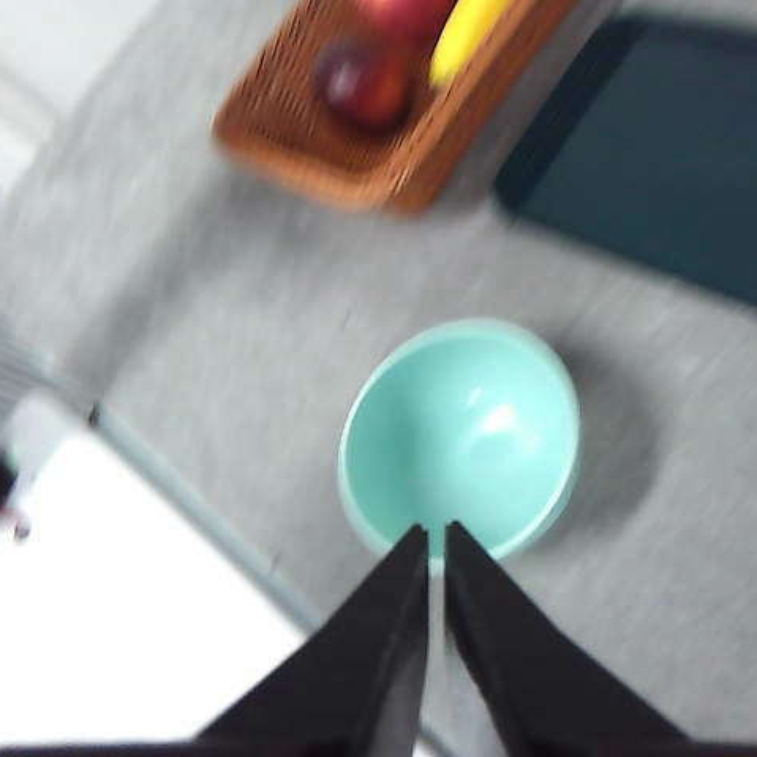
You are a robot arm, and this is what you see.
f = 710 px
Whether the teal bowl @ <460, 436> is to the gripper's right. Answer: yes
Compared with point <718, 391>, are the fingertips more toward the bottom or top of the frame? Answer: The fingertips are closer to the bottom edge than point <718, 391>.
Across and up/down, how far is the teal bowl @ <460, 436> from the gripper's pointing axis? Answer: Move 0.015 metres to the right and 0.099 metres down.
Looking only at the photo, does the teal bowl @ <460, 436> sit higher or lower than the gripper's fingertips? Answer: The teal bowl @ <460, 436> is higher in the photo.
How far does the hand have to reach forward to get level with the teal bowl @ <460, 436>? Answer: I'd say 0.244 metres.
